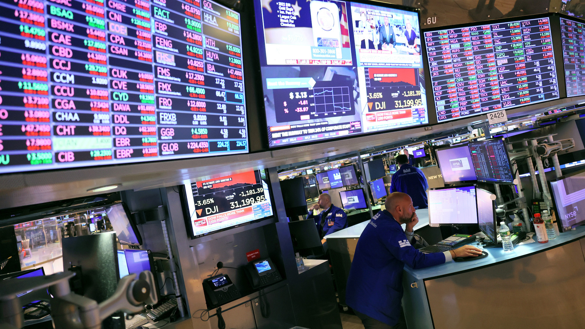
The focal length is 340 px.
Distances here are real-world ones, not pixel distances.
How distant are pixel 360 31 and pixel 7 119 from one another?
2.32 meters

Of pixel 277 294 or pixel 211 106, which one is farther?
pixel 277 294

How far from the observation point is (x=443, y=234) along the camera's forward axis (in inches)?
139

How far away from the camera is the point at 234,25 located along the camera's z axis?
197 centimetres

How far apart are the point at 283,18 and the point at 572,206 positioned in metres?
2.60

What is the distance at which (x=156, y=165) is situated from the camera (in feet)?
4.89

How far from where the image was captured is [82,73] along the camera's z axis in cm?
124

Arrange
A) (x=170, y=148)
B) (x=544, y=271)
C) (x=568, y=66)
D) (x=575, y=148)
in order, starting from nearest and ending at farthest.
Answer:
(x=170, y=148)
(x=544, y=271)
(x=568, y=66)
(x=575, y=148)

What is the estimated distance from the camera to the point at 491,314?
2.33 m

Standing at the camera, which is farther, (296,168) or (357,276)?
(296,168)

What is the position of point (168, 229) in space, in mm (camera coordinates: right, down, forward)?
(-1052, 554, 2898)

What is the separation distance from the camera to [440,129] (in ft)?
10.5

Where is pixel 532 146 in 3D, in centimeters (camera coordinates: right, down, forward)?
(197, -15, 281)

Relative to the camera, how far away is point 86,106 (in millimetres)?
1253

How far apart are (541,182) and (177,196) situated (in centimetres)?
306

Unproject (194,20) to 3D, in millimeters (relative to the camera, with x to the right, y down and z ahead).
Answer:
(-486, -717, 1700)

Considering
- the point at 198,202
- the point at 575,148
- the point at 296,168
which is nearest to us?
the point at 198,202

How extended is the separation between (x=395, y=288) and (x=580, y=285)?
127cm

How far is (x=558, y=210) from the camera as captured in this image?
8.42ft

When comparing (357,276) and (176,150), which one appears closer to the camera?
(176,150)

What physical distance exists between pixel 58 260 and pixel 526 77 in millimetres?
6428

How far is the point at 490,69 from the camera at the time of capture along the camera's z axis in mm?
3381

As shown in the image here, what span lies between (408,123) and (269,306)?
214 centimetres
